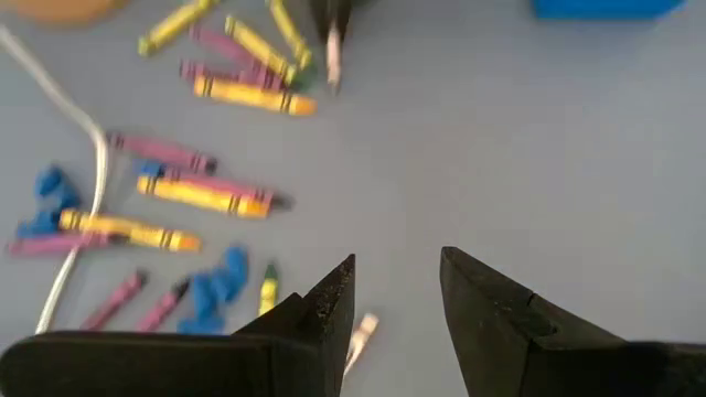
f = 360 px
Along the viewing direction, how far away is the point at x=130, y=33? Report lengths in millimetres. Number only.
284
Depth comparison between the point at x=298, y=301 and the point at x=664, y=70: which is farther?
point at x=664, y=70
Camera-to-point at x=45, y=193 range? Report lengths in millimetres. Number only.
244
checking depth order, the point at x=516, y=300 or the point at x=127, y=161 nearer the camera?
point at x=516, y=300
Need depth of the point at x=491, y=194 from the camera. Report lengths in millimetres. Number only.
226
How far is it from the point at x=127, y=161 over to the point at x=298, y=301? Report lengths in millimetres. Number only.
239
